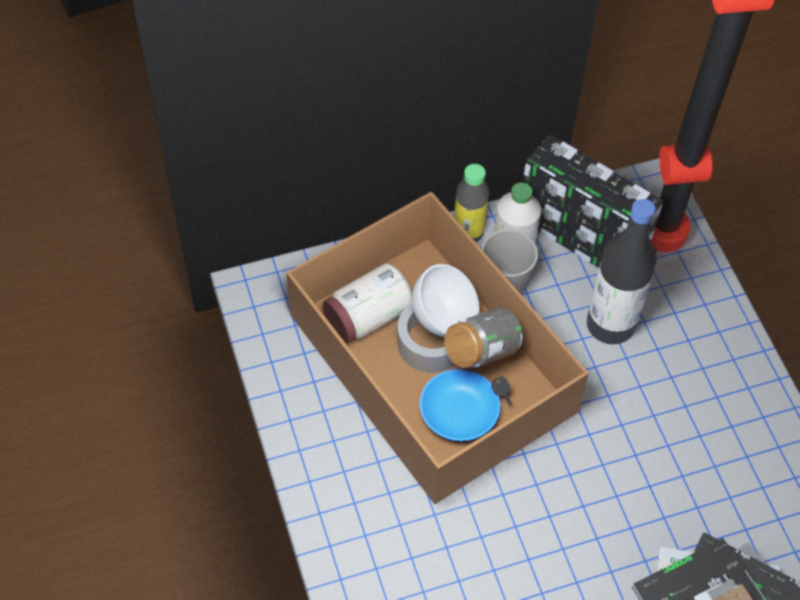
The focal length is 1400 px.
Need to know the nearer one: the surface at column 511, row 178 or the box at pixel column 581, row 199. Of the surface at column 511, row 178 and the box at pixel column 581, row 199, the camera is closer to the box at pixel column 581, row 199.
Need to know the nearer one: the surface at column 492, row 188 or the surface at column 436, row 254. Of the surface at column 492, row 188 and the surface at column 436, row 254, the camera is closer to the surface at column 436, row 254.
Need to know the nearer one: the bottle at pixel column 472, row 202 or the surface at column 447, row 202. Of the bottle at pixel column 472, row 202 and the surface at column 447, row 202, the camera is closer to the bottle at pixel column 472, row 202.
Let me know the depth of the jar at pixel column 483, row 338. I need it in meters. The depth at the jar at pixel column 483, row 338 is 1.96 meters.
need distance the surface at column 414, row 458 to the jar at pixel column 483, row 338
I need it in meters. Straight-line distance, the surface at column 414, row 458 to the jar at pixel column 483, row 338: 0.19 meters.
What's the distance to the surface at column 414, row 458 from the camera position, in meters? From where the picture was taken, the surface at column 414, row 458 is about 1.94 meters away.
Under 1 meter from the camera, the bowl at pixel column 443, row 298? No
